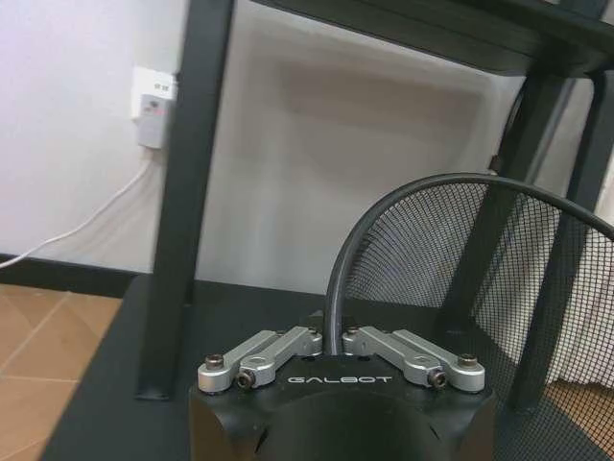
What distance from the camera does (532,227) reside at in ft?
2.307

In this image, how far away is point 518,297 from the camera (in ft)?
2.378

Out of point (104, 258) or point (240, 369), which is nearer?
point (240, 369)

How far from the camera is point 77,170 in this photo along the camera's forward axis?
0.658 meters

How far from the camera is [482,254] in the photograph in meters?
0.687

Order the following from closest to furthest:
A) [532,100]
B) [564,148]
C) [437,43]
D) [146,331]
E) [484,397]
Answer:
[484,397] < [146,331] < [437,43] < [532,100] < [564,148]

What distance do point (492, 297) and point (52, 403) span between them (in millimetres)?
776

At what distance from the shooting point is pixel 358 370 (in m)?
0.149

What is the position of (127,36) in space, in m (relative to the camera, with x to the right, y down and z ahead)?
(-0.286, -0.312, 0.597)

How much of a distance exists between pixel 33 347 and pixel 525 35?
790mm

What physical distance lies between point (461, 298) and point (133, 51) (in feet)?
2.361

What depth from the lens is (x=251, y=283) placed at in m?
0.780

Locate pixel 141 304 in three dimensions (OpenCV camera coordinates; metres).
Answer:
(-0.262, 0.113, 0.595)

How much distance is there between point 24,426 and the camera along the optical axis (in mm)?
457

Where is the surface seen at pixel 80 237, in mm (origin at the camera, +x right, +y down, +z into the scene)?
(-424, 8, 702)

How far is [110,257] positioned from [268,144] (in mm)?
371

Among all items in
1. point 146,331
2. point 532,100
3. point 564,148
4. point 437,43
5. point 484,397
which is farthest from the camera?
point 564,148

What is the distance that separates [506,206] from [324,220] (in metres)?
0.326

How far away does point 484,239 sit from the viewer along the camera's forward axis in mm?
681

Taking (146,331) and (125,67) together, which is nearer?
(146,331)

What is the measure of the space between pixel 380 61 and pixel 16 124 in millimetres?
619

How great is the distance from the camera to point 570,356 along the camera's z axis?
2.494 feet

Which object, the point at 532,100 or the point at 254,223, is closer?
the point at 532,100
